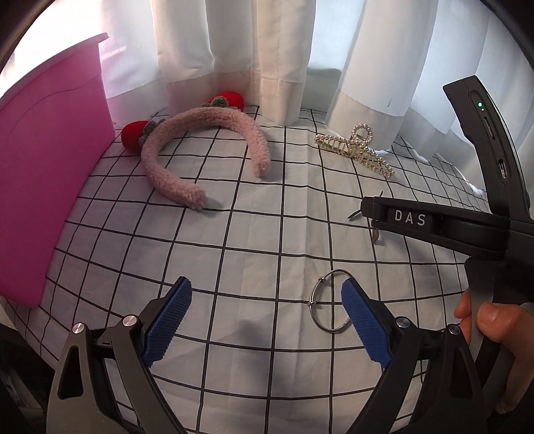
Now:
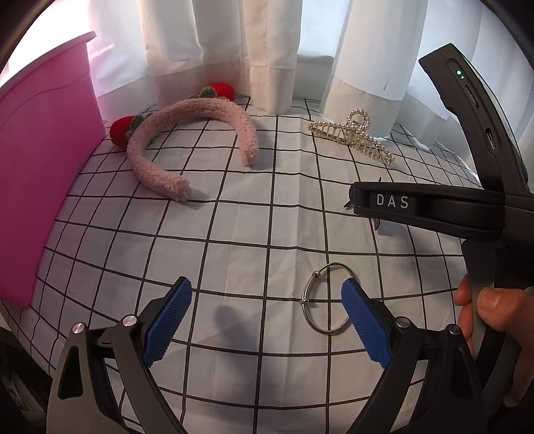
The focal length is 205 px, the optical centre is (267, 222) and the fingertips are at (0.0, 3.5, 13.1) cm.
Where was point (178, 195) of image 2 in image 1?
[195, 204]
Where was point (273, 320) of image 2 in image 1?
[283, 320]
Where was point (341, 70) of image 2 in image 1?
[348, 87]
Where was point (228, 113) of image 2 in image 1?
[239, 123]
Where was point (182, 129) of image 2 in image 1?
[194, 136]
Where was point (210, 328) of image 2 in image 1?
[227, 327]
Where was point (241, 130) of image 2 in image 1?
[253, 142]
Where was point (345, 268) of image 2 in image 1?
[347, 274]
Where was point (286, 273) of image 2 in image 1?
[296, 278]
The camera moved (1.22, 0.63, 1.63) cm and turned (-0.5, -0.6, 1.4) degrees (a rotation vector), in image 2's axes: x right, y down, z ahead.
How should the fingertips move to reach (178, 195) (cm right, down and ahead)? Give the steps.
In image 1: (195, 204)
Lens distortion: too large to triangulate
Estimated depth ≈ 16.5 cm
Right of the camera ≈ -7.6 cm
Down from the camera ≈ -2.4 cm
From the fingertips = (right, down, depth) − fingertips = (-7.6, -2.4, 16.5) − (0.0, 3.5, 13.1) = (-7.6, -5.9, 3.4) cm
Would closing now pinch that exact spot? no
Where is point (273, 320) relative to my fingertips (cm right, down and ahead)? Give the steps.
In image 1: (283, 320)
Lens distortion: too large to triangulate
Estimated depth ≈ 12.7 cm
Right of the camera ≈ 0.4 cm
Down from the camera ≈ 6.5 cm
From the fingertips = (right, down, depth) − fingertips = (0.4, 6.5, 12.7) − (0.0, 3.5, 13.1) = (0.4, 3.0, -0.4) cm
Would closing now pinch that exact spot? no
